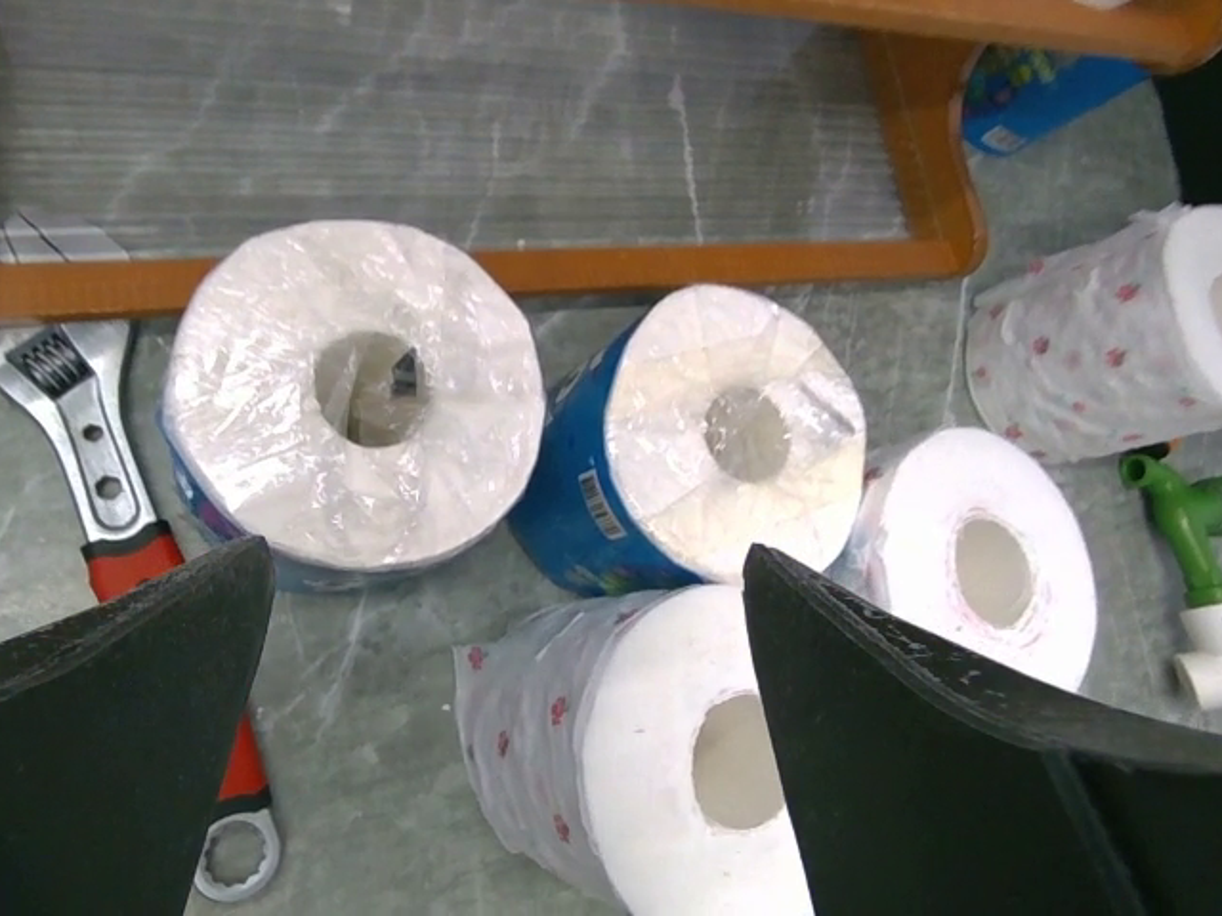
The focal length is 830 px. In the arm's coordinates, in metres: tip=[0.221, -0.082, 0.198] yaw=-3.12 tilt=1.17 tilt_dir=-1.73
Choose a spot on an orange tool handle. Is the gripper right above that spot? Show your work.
Orange tool handle: at (126, 562)
Going straight down, the gripper lands at: (329, 616)
Error right in the picture ≈ -0.073 m
Error up in the picture ≈ 0.016 m
Picture right, in the arm's axes = (cos(yaw), sin(yaw)) = (cos(-3.12), sin(-3.12)) = (-1.000, -0.022)
Picture up, in the arm's axes = (-sin(yaw), cos(yaw)) = (0.022, -1.000)
Move = error right × picture right + error up × picture up = -0.073 × (-1.000, -0.022) + 0.016 × (0.022, -1.000) = (0.073, -0.014) m
Goal = tip + move = (0.221, -0.082) + (0.073, -0.014) = (0.294, -0.096) m
Distance to move = √(0.073² + (-0.014)²) = 0.074 m
Lined up (within 0.02 m)? 0.074 ≥ 0.02, so no
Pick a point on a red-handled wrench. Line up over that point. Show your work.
Red-handled wrench: at (54, 367)
Going straight down, the gripper lands at: (329, 616)
Error right in the picture ≈ -0.104 m
Error up in the picture ≈ 0.083 m
Picture right, in the arm's axes = (cos(yaw), sin(yaw)) = (cos(-3.12), sin(-3.12)) = (-1.000, -0.022)
Picture up, in the arm's axes = (-sin(yaw), cos(yaw)) = (0.022, -1.000)
Move = error right × picture right + error up × picture up = -0.104 × (-1.000, -0.022) + 0.083 × (0.022, -1.000) = (0.106, -0.081) m
Goal = tip + move = (0.221, -0.082) + (0.106, -0.081) = (0.327, -0.163) m
Distance to move = √(0.106² + (-0.081)²) = 0.133 m
Already lined up (within 0.02 m)? 0.133 ≥ 0.02, so no
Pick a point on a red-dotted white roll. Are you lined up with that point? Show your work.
Red-dotted white roll: at (1138, 342)
Going straight down, the gripper lands at: (329, 616)
Error right in the picture ≈ 0.356 m
Error up in the picture ≈ 0.135 m
Picture right, in the arm's axes = (cos(yaw), sin(yaw)) = (cos(-3.12), sin(-3.12)) = (-1.000, -0.022)
Picture up, in the arm's axes = (-sin(yaw), cos(yaw)) = (0.022, -1.000)
Move = error right × picture right + error up × picture up = 0.356 × (-1.000, -0.022) + 0.135 × (0.022, -1.000) = (-0.353, -0.143) m
Goal = tip + move = (0.221, -0.082) + (-0.353, -0.143) = (-0.132, -0.225) m
Distance to move = √((-0.353)² + (-0.143)²) = 0.381 m
Lined up (within 0.02 m)? 0.381 ≥ 0.02, so no
